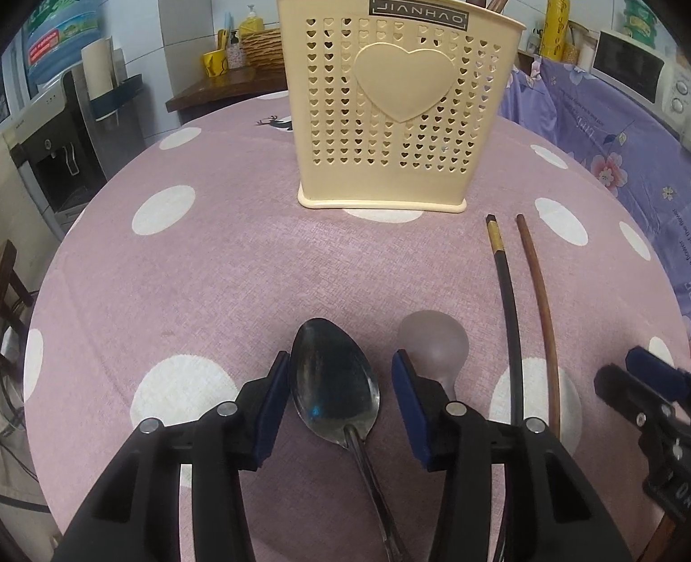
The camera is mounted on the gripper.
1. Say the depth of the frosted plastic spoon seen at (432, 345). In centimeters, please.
Depth: 13.3 centimeters.
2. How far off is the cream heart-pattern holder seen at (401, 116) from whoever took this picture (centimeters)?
About 14.0 centimeters from the camera.
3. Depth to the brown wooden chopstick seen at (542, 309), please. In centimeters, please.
I'd say 14.5 centimeters.
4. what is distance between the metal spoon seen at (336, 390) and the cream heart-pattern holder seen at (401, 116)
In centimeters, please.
roughly 15.0 centimeters
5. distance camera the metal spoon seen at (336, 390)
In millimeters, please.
It's roughly 103 millimeters from the lens.
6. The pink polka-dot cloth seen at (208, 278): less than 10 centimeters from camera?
Nope.
